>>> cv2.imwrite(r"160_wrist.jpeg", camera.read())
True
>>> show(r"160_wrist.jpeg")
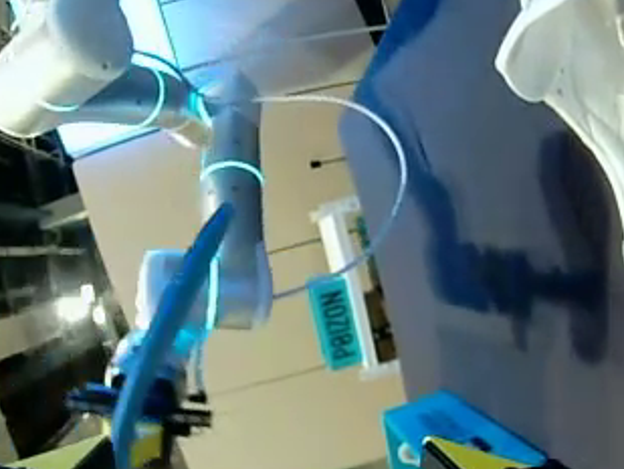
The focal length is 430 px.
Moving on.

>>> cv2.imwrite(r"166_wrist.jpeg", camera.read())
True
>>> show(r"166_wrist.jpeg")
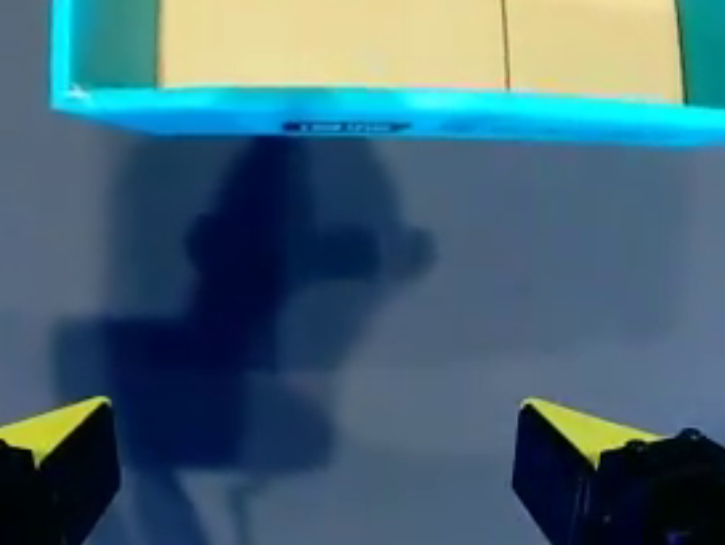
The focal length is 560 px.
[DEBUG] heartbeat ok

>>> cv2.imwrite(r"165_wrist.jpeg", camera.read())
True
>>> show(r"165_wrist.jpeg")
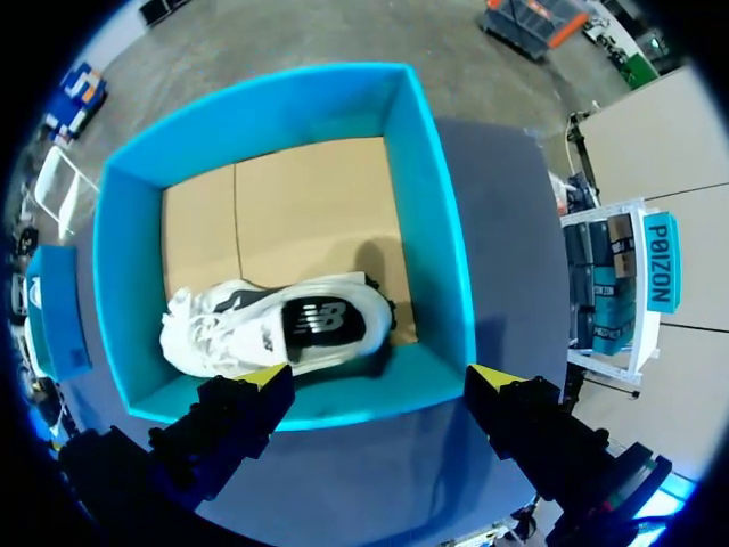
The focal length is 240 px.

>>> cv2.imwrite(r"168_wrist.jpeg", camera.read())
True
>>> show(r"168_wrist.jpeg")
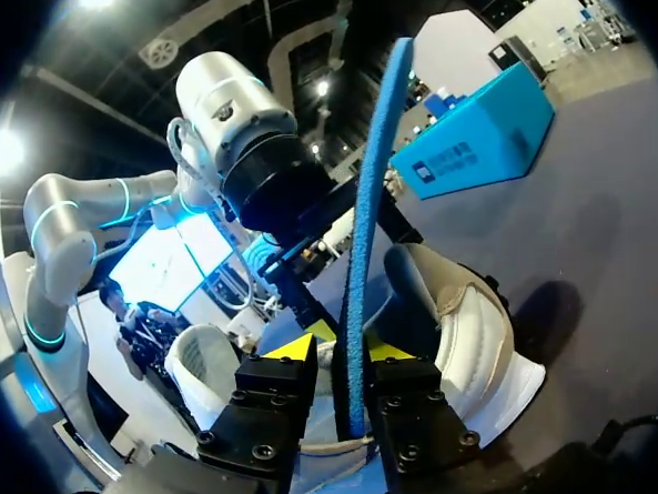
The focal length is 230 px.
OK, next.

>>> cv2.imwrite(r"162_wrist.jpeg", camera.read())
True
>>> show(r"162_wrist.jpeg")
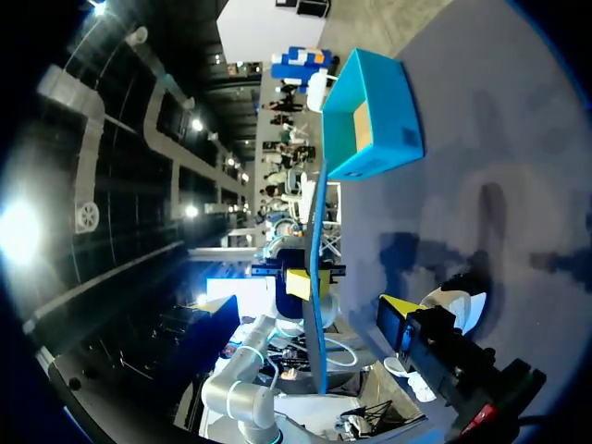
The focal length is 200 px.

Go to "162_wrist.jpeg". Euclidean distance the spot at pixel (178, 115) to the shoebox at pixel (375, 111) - 6.92 m
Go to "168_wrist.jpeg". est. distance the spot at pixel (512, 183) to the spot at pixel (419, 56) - 6.67 m
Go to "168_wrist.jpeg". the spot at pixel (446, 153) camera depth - 0.38 m
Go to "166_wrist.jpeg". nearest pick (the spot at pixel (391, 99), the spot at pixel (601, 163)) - The spot at pixel (391, 99)
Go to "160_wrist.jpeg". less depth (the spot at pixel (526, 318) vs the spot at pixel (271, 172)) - The spot at pixel (526, 318)
